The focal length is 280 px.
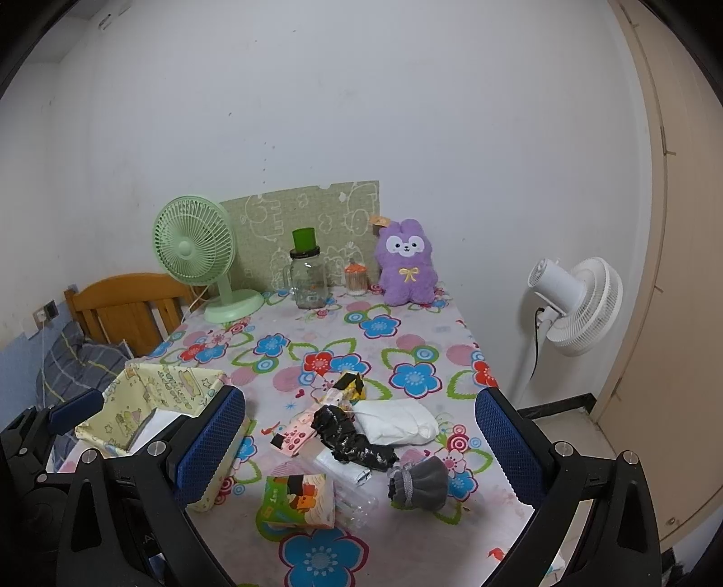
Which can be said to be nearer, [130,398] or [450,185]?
[130,398]

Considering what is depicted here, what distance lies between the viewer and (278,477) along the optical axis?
23.7 cm

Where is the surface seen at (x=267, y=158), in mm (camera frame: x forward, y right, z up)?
(630, -241, 399)

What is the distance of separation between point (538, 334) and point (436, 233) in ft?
1.324

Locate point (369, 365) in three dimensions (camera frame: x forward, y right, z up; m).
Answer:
(0.450, 0.018, -0.092)

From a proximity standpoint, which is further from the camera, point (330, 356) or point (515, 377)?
point (515, 377)

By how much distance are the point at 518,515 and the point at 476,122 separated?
80.7 cm

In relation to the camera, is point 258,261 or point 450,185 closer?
point 450,185

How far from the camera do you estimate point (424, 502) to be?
0.209 m

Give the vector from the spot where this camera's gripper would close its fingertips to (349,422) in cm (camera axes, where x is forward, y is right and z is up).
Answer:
(15.9, -1.1, -8.8)

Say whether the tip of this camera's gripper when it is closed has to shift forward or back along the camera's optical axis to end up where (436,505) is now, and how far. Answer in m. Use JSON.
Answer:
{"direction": "forward", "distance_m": 0.076}

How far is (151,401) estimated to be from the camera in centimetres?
33.8

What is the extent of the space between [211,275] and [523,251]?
2.752 ft

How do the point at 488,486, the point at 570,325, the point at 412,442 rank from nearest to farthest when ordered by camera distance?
1. the point at 488,486
2. the point at 412,442
3. the point at 570,325

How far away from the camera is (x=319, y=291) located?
25.59 inches

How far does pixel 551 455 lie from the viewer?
6.1cm

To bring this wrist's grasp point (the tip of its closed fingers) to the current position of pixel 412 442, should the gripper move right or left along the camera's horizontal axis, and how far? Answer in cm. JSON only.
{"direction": "right", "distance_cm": 6.0}

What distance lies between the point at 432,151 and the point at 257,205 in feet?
1.594

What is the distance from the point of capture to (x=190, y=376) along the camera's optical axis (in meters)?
0.308

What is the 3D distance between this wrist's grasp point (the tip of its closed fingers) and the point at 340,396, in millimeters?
206

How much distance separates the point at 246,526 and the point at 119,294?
1.033 metres

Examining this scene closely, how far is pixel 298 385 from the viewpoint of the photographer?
41.7 cm

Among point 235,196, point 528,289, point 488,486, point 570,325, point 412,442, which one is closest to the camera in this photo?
point 488,486

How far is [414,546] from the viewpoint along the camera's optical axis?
18.7cm

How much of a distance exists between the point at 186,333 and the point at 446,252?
71.6 centimetres

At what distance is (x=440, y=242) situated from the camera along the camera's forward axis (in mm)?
718

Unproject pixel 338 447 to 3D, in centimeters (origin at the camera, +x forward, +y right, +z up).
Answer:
(27.1, -2.2, -14.7)
